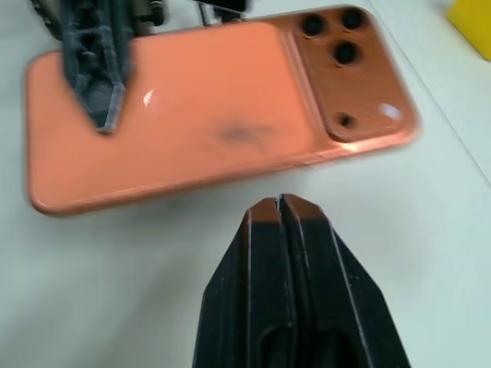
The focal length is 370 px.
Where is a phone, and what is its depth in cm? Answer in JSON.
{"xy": [245, 99], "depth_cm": 13.6}
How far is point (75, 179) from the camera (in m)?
0.122
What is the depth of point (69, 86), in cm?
13.3
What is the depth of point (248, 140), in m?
0.131
